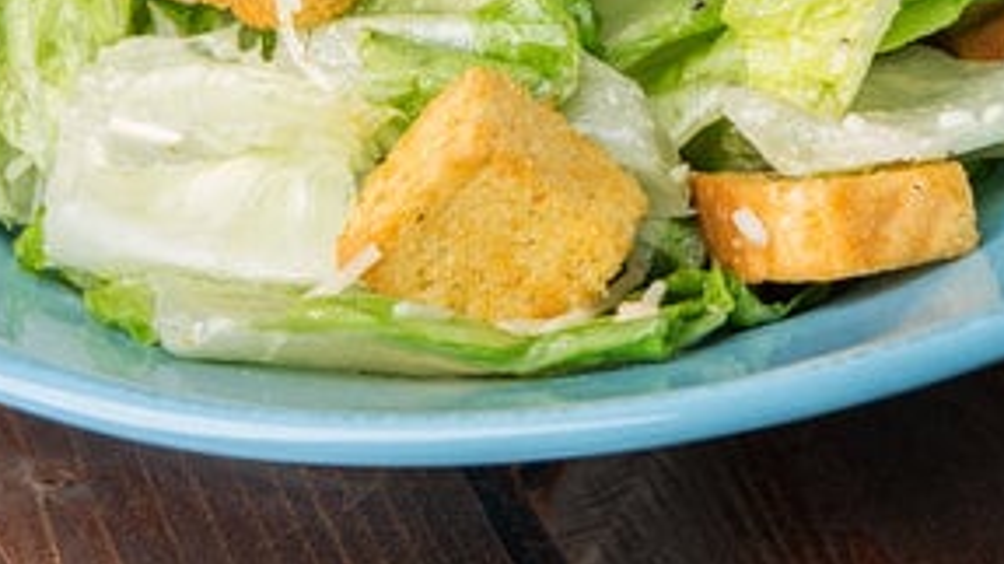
The camera is separated from the romaine lettuce leaf at (407, 331) by 571 mm.
The camera is separated from the crouton at (495, 208) by 572 mm.
The camera is separated from the spot at pixel (134, 204) by 592 mm.
The camera is separated from the spot at pixel (421, 282) by 576 mm.
